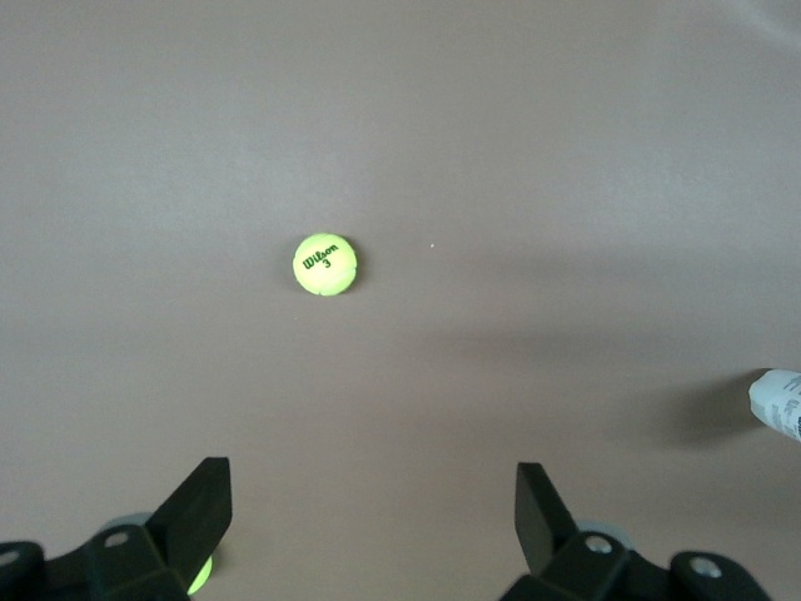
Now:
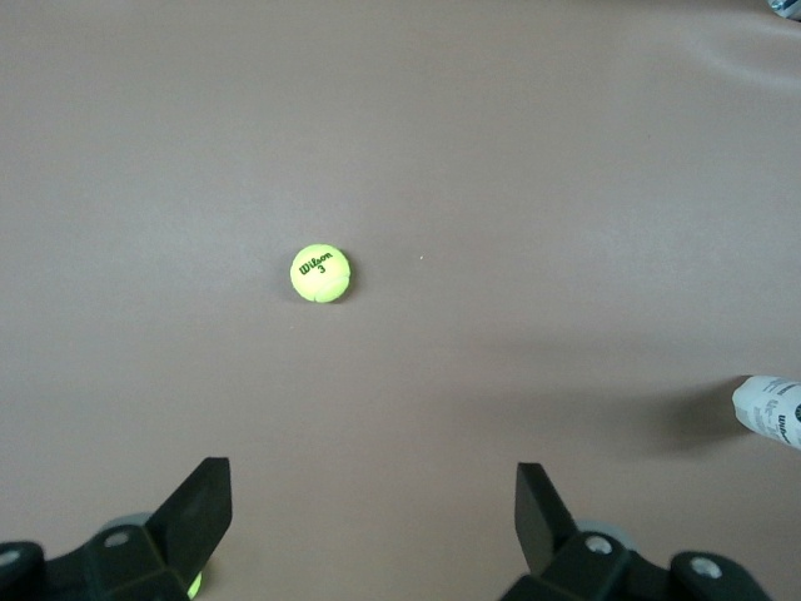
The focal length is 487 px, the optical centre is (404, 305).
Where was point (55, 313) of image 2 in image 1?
[44, 303]
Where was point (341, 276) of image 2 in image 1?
[347, 269]
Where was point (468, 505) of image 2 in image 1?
[476, 494]
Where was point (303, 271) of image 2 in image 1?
[307, 265]
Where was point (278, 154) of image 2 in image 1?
[276, 131]
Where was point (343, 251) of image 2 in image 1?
[349, 239]
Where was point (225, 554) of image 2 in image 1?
[234, 538]
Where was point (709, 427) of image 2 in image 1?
[722, 420]
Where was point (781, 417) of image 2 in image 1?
[800, 419]
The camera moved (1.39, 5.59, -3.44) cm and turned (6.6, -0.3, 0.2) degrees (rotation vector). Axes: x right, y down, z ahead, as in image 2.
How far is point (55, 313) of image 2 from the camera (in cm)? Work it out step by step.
Match in image 1: (44, 303)
Lens distortion: small
Corrected for the turn = (44, 303) rotated by (-6.6, 0.3, -0.2) degrees = (46, 360)
Shift in y = 360 - 313 = 47 px
Pixels from centre = 360 - 305 = 55 px
Depth = (focal length × move down - pixels from centre × move ahead) / shift = (487 × 5.59 - 55 × (-3.44)) / 47 = (2722.33 - (-189.2)) / 47 = 2911.53 / 47 = 61.9 cm
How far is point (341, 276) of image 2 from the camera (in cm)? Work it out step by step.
Match in image 1: (347, 269)
Lens distortion: small
Corrected for the turn = (347, 269) rotated by (-6.6, 0.3, -0.2) degrees = (350, 325)
Shift in y = 325 - 276 = 49 px
Pixels from centre = 325 - 305 = 20 px
Depth = (focal length × move down - pixels from centre × move ahead) / shift = (487 × 5.59 - 20 × (-3.44)) / 49 = (2722.33 - (-68.8)) / 49 = 2791.13 / 49 = 57.0 cm
